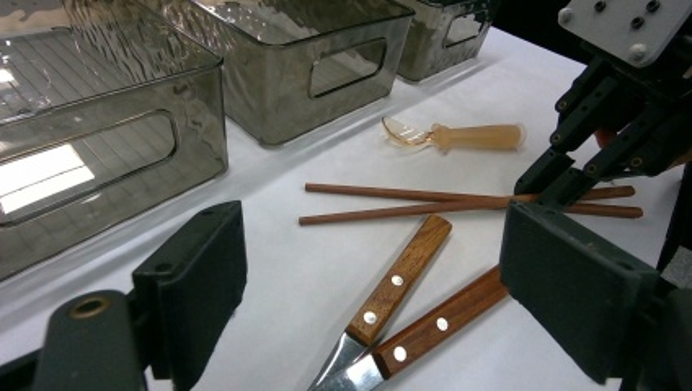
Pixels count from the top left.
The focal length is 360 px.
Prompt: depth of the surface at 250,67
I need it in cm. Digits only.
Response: 22.1

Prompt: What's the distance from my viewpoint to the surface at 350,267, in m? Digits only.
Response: 0.197

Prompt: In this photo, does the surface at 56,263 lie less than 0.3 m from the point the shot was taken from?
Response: yes

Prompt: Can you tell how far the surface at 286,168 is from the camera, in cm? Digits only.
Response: 24.5

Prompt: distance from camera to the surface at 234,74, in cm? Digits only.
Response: 23.7

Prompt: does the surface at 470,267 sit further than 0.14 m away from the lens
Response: yes

